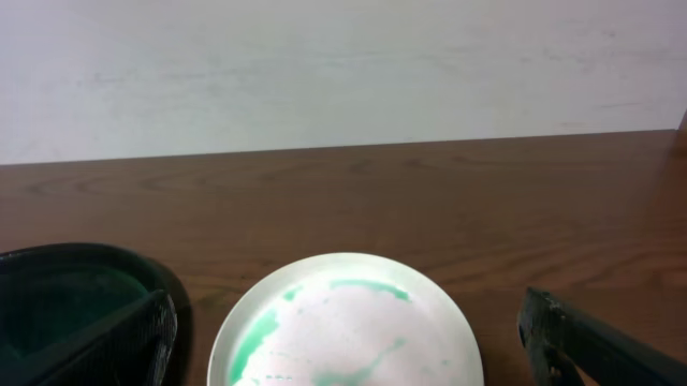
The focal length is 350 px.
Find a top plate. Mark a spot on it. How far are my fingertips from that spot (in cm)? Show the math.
Where the fingertips would meet: at (339, 319), depth ≈ 9.5 cm
Top plate: at (347, 321), depth ≈ 28.4 cm
Forward = object depth - fingertip depth = 28.4 - 9.5 = 18.9 cm
Right of the fingertips ≈ 0.6 cm
Down from the fingertips ≈ 7.1 cm
Total distance = √(forward² + right² + down²) = √(18.9² + 0.6² + 7.1²) = 20.2 cm
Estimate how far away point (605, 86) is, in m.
0.557
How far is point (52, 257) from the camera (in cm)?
37.9
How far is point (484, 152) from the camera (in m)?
0.565
